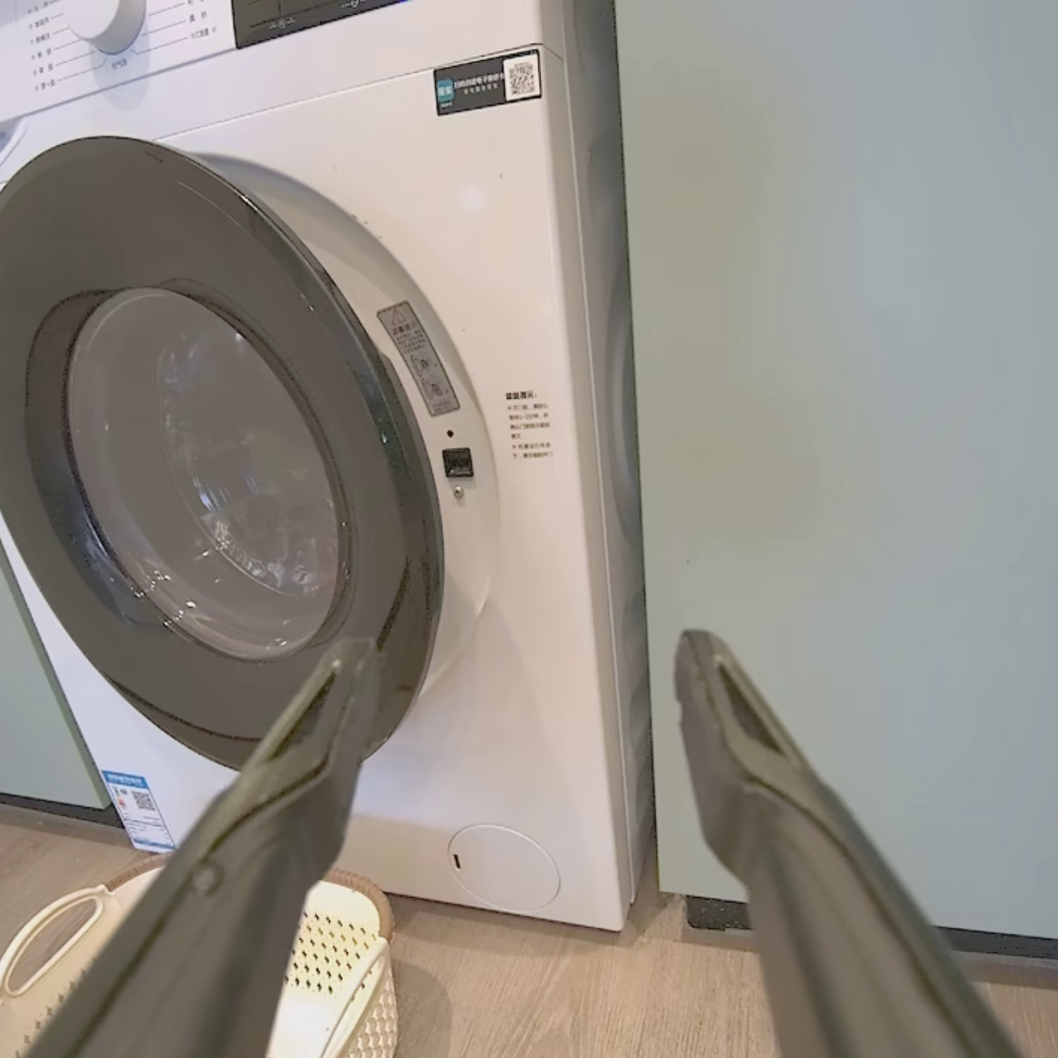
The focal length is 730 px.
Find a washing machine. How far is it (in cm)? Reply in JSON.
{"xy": [253, 206], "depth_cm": 43.6}
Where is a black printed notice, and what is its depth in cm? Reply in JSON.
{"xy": [484, 84], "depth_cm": 42.4}
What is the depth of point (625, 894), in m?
0.664
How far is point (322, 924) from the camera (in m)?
0.638
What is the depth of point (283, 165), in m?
0.476
